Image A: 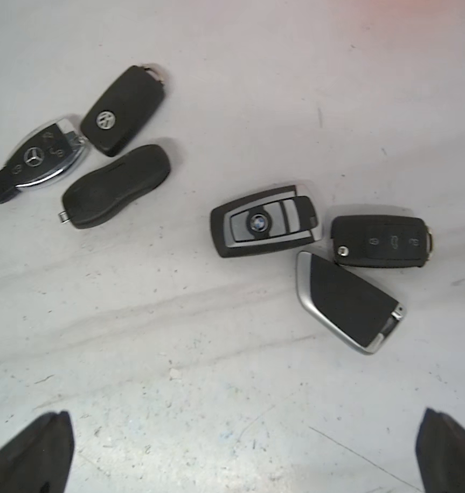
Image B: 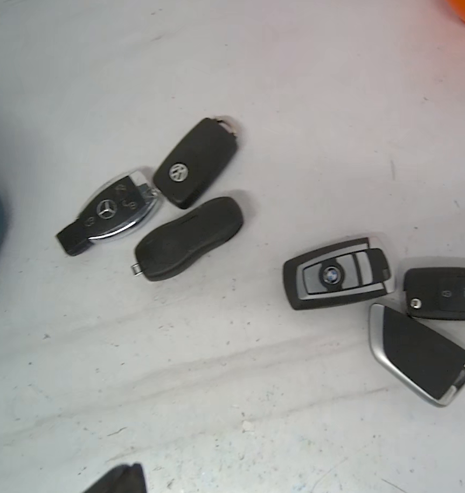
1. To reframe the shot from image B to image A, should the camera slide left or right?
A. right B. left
A. right
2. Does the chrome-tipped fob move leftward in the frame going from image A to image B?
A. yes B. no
B. no
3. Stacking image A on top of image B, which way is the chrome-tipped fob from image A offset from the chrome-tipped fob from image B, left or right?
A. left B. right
A. left
